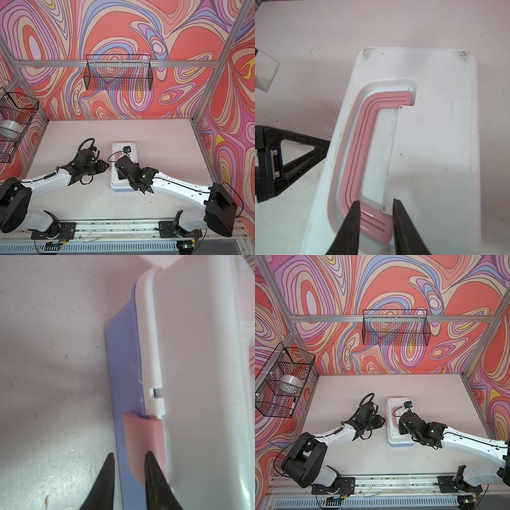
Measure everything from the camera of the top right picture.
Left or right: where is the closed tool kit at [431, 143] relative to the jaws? right
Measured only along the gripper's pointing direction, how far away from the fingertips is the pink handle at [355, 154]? 6.0 cm
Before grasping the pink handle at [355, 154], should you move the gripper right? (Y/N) N
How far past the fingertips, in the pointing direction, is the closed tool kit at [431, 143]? 4.7 cm
